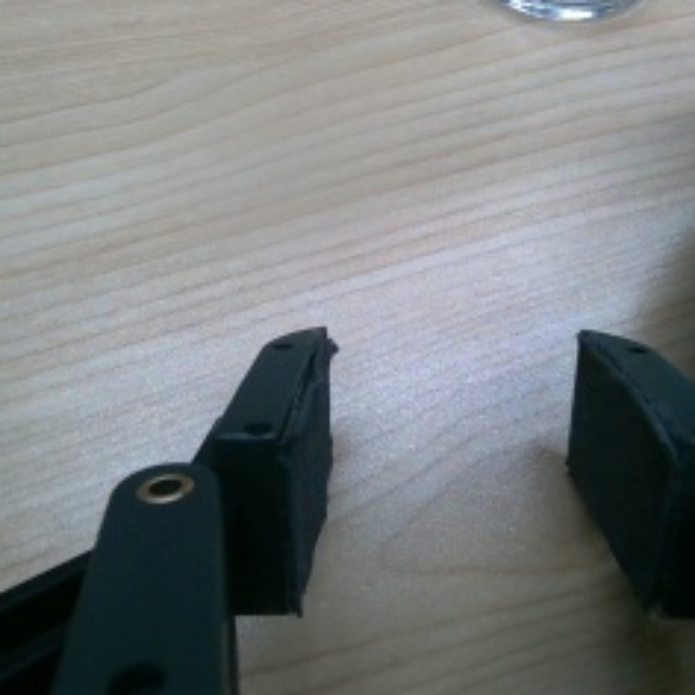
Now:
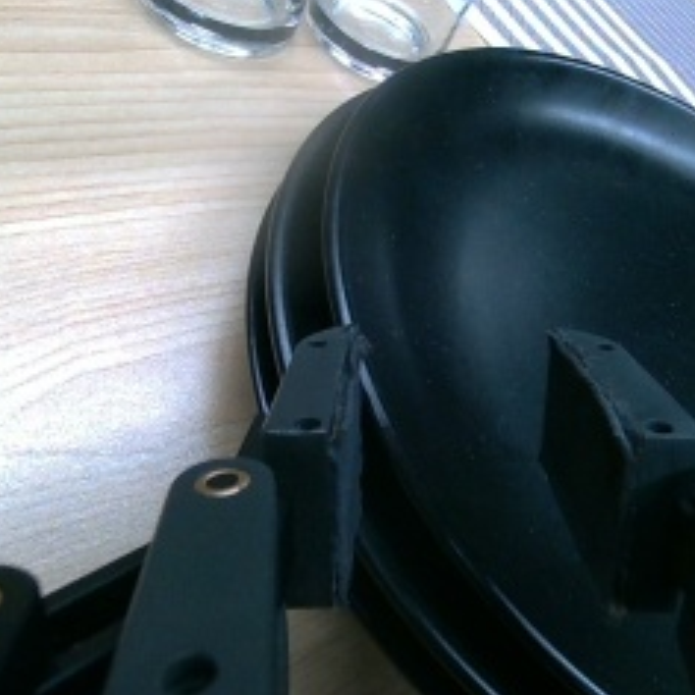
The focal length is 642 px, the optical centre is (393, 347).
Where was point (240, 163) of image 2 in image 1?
[619, 153]
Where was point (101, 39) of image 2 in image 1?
[438, 36]
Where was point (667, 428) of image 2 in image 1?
on the gripper
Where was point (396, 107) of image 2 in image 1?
out of view
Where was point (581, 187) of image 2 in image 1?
out of view
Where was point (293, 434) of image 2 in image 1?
on the gripper
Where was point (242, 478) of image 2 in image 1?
on the gripper
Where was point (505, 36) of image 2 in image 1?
out of view
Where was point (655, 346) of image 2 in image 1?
out of view
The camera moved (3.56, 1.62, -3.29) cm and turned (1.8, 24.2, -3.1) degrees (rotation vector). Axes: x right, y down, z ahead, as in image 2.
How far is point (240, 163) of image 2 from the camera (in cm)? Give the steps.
Match in image 1: (619, 153)
Lens distortion: small
Without the rotation = (619, 153) rotated by (-1.8, -24.2, 3.1) degrees = (347, 190)
Parallax in x = 347 - 240 = 107 px
Pixels from centre = 347 - 393 = -46 px
Depth = (focal length * move right - pixels from centre * move ahead) / parallax = (642 * 3.56 - (-46) * (-3.29)) / 107 = (2285.52 - 151.34) / 107 = 2134.18 / 107 = 19.9 cm
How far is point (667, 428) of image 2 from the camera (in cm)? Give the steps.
Match in image 1: it moves with the camera, so can't triangulate
Depth ~ 7.2 cm
